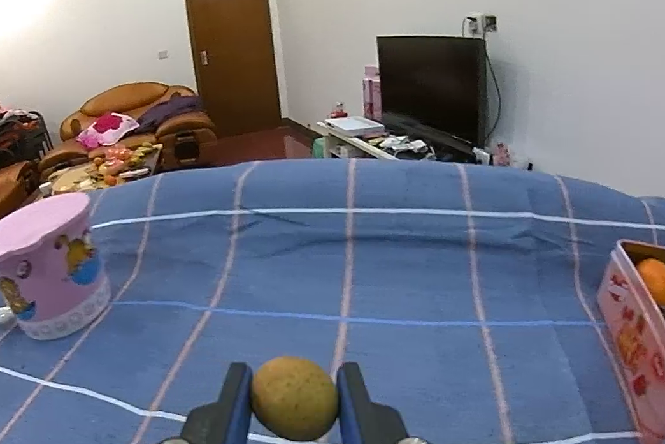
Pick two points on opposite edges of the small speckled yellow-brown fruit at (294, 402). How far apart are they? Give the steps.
True span ≈ 2.5 cm
Opposite edges: (293, 441), (296, 356)
Apparent span = √((296 - 293)² + (441 - 356)²) = 85 px
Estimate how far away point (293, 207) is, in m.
0.299
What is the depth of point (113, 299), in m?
0.291
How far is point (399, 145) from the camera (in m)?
1.681
